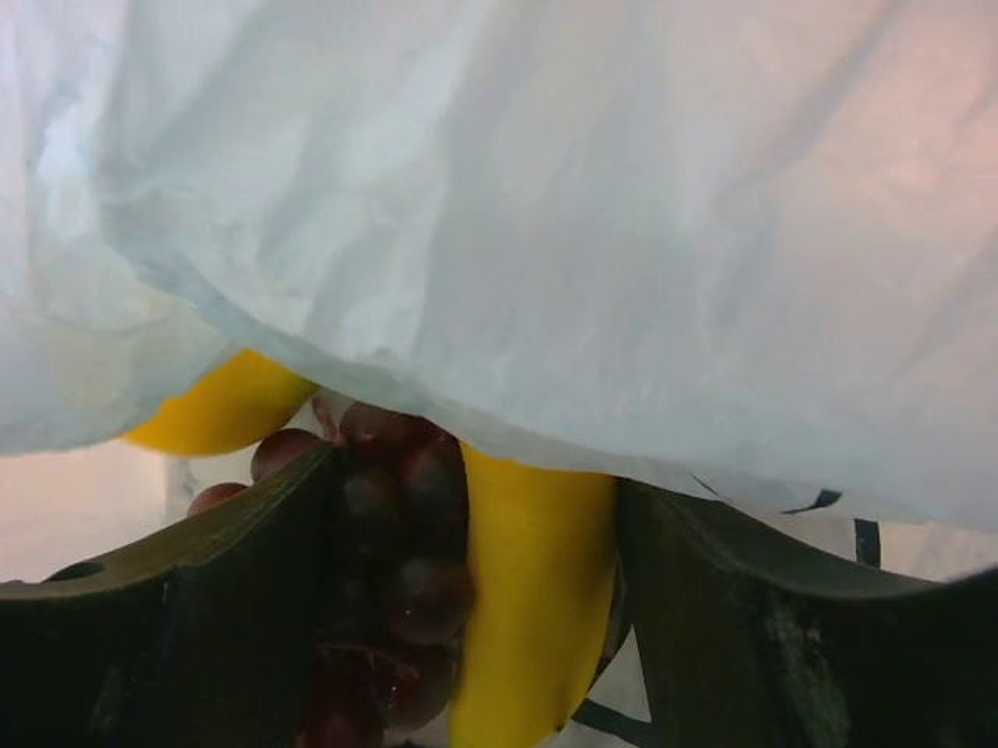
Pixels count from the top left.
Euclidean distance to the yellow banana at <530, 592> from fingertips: 4 cm.
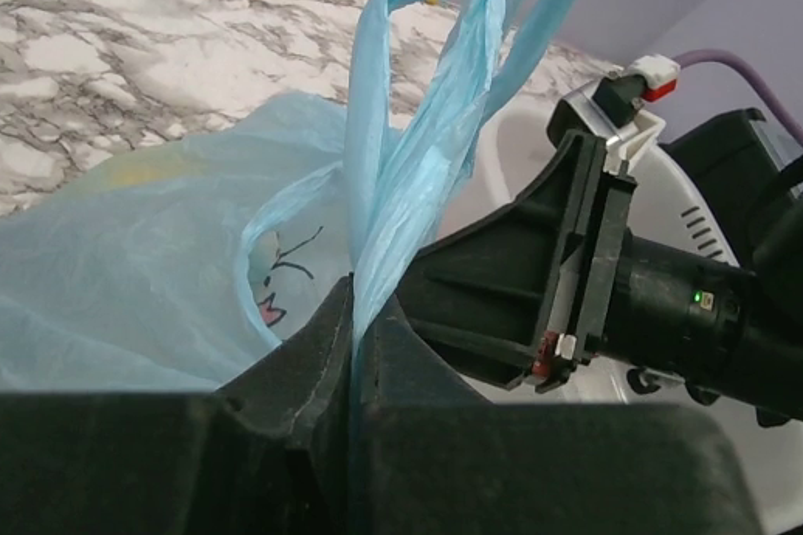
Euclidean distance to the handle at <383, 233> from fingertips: 3 cm.
